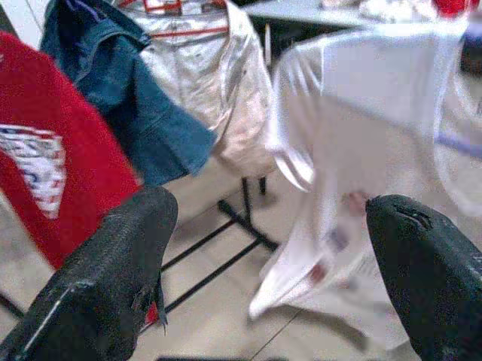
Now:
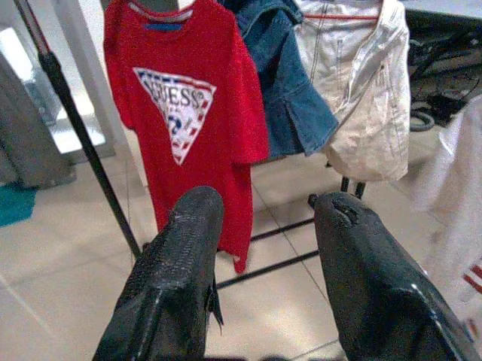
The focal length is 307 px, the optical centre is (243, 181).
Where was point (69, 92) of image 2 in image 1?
out of view
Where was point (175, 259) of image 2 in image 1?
on the gripper
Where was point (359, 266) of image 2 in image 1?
on the gripper
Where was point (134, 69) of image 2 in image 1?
out of view
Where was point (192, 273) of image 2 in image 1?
on the gripper
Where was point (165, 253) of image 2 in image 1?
on the gripper
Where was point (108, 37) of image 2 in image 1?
out of view
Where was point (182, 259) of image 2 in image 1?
on the gripper
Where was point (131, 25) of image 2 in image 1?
out of view
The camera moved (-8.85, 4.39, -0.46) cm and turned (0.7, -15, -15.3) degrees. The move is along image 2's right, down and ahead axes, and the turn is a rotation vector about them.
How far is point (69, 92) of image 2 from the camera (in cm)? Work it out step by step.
In image 1: out of view, so can't triangulate
Depth by eye ≈ 55.4 cm
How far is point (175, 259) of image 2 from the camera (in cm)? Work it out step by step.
In image 1: it moves with the camera, so can't triangulate
Depth by eye ≈ 6.3 cm
